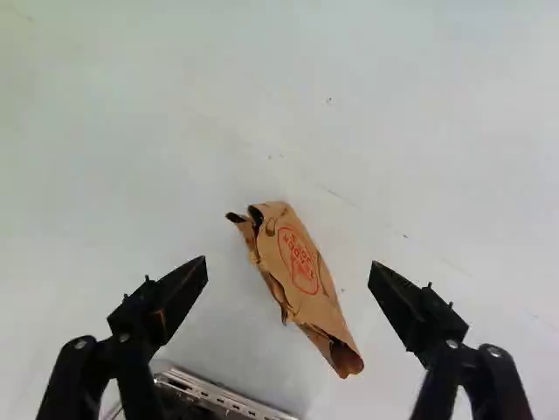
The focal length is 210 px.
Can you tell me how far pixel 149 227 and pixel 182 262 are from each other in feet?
0.51

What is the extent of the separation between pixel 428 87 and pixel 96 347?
1.03m

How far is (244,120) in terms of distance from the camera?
691mm

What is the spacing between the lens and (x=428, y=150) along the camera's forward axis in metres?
0.73

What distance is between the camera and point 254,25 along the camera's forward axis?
0.70 meters

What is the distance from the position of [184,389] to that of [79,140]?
83.2 cm

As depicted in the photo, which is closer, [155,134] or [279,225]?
[279,225]

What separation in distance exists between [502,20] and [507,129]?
45.9 centimetres

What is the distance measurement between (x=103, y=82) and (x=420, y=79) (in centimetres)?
108.1

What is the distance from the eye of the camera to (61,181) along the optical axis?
0.65 metres

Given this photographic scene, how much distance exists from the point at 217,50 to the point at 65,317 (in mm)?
1000

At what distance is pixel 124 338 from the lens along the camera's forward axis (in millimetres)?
101

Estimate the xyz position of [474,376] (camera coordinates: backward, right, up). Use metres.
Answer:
(-0.102, 0.095, -0.079)

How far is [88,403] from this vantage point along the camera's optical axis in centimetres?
8.8

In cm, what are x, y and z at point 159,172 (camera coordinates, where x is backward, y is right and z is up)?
(-67.1, -41.2, 15.2)

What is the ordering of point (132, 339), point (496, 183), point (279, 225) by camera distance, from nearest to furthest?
1. point (132, 339)
2. point (279, 225)
3. point (496, 183)

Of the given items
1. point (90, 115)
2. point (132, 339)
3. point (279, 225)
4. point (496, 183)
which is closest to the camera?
point (132, 339)

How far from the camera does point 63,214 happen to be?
64.8cm

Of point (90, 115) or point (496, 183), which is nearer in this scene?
point (90, 115)

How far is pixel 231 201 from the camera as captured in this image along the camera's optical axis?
0.69m

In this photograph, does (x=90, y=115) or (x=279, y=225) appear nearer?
(x=279, y=225)

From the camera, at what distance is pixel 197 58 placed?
0.68 m

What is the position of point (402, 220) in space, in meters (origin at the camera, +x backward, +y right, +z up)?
(-0.720, 0.399, -0.001)
